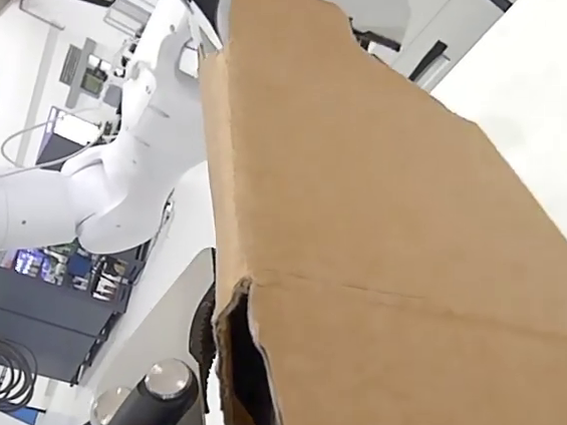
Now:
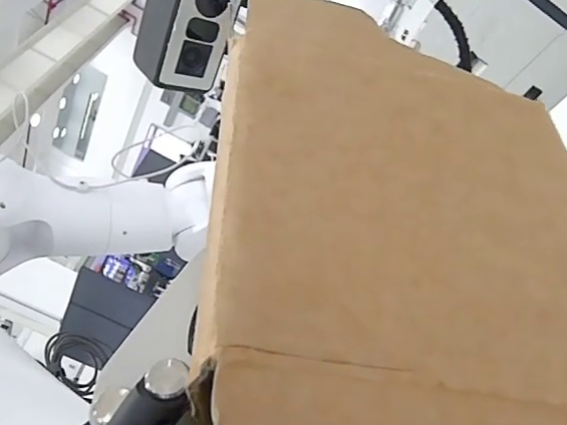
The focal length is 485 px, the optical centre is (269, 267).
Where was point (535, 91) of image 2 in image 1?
[440, 46]
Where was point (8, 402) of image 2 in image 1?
out of view
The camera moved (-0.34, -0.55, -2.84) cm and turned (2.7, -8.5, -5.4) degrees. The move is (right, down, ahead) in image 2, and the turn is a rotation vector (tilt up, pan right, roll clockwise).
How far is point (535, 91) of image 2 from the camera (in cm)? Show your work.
Match in image 1: (440, 46)
Lens distortion: too large to triangulate
Depth ≈ 80.4 cm
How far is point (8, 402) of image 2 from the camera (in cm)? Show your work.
Match in image 1: out of view, so can't triangulate
Depth ≈ 34.1 cm
